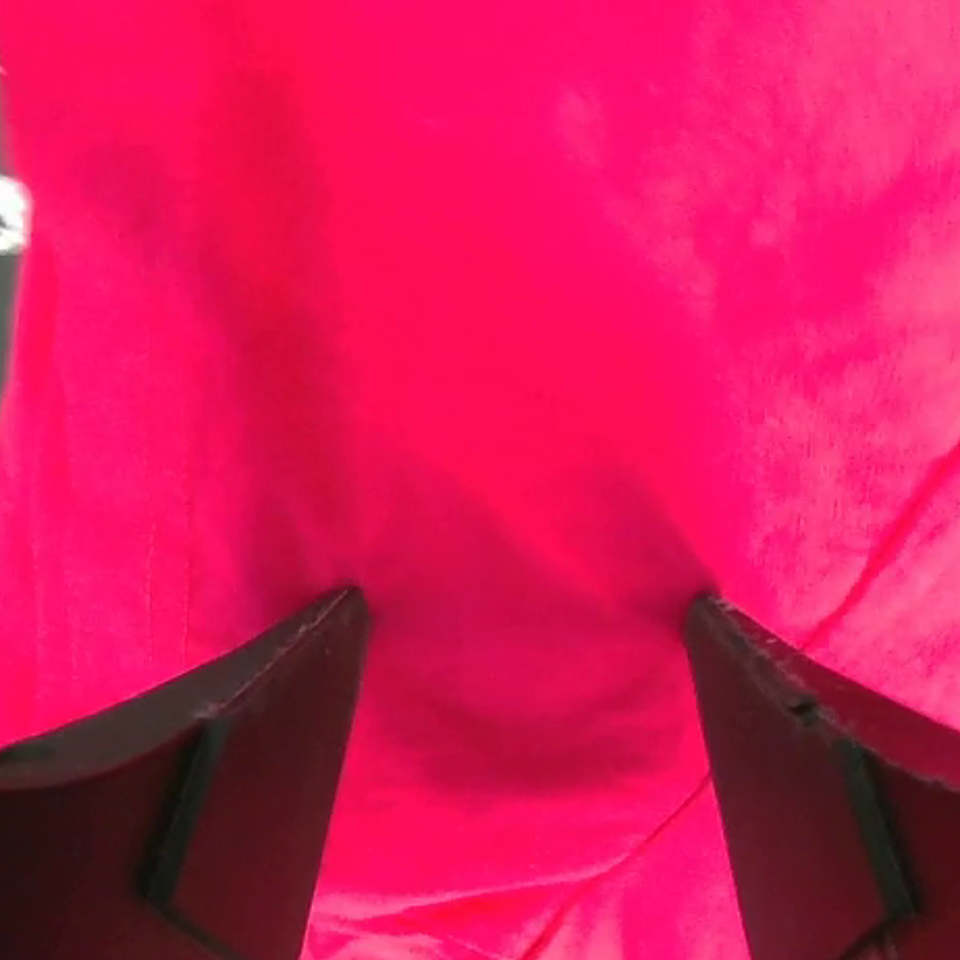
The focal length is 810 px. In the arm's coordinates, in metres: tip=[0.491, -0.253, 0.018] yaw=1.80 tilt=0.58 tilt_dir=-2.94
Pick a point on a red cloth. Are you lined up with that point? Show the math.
Red cloth: at (551, 321)
Where the gripper would land: (522, 611)
Offset right in the picture ~ 0.004 m
Offset up in the picture ~ 0.052 m
Picture right, in the arm's axes = (cos(yaw), sin(yaw)) = (cos(1.80), sin(1.80)) = (-0.227, 0.974)
Picture up, in the arm's axes = (-sin(yaw), cos(yaw)) = (-0.974, -0.227)
Move = offset right * picture right + offset up * picture up = 0.004 * (-0.227, 0.974) + 0.052 * (-0.974, -0.227) = (-0.052, -0.008) m
New position = tip + move = (0.491, -0.253) + (-0.052, -0.008) = (0.439, -0.261) m
Distance to move = sqrt((-0.052)**2 + (-0.008)**2) = 0.053 m
Lined up (within 0.02 m)? 0.053 >= 0.02, so no
